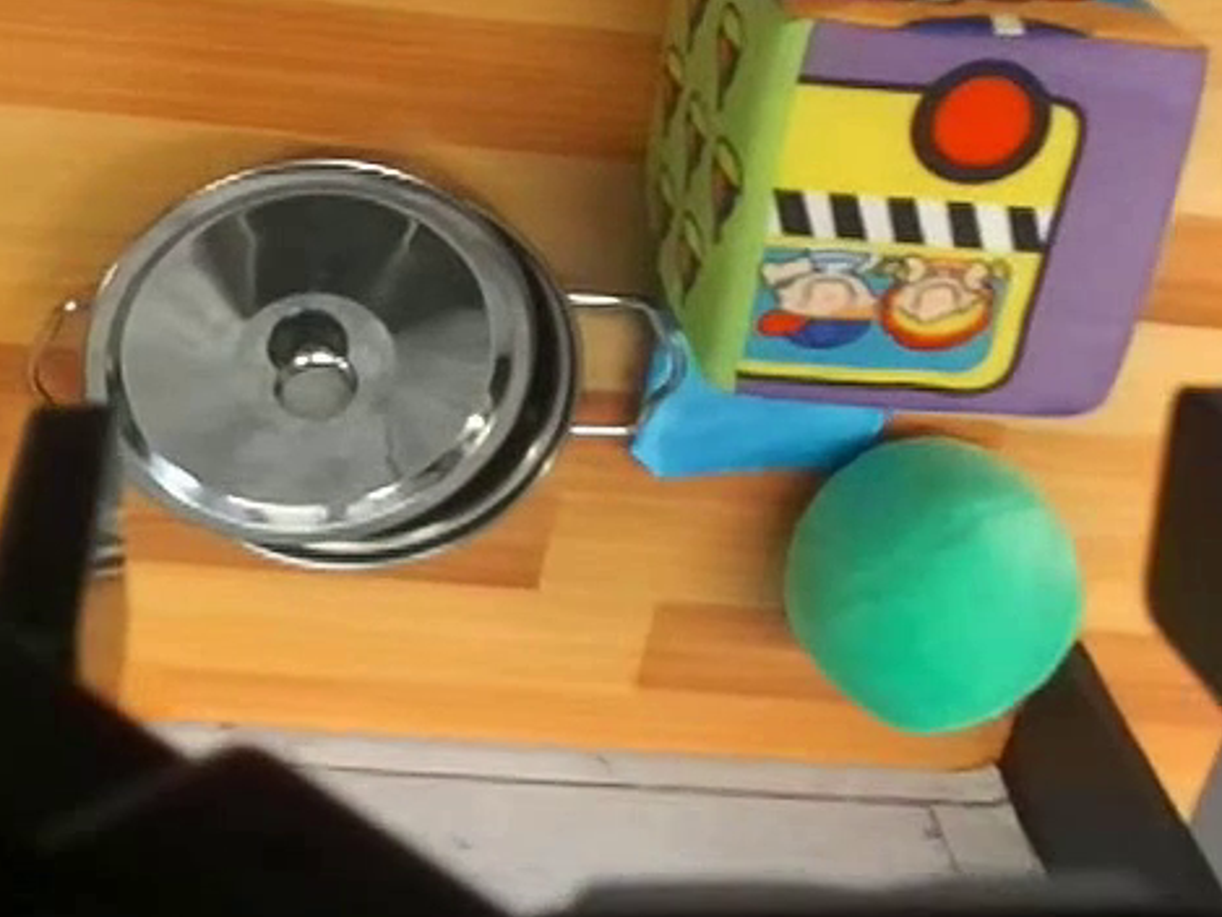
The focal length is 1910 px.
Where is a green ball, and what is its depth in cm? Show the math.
Position in the image: (931, 558)
Endpoints: (842, 468), (1021, 698)
Apparent size = sqrt((1021 - 842)^2 + (698 - 468)^2) = 291 px
Real size: about 6.3 cm
Depth = focal length * real size / apparent size = 1910 * 6.3 / 291 = 41.4 cm
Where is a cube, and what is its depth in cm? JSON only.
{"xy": [931, 95], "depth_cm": 35.0}
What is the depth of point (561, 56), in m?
0.415
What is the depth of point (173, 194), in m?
0.427
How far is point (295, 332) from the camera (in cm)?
41.2
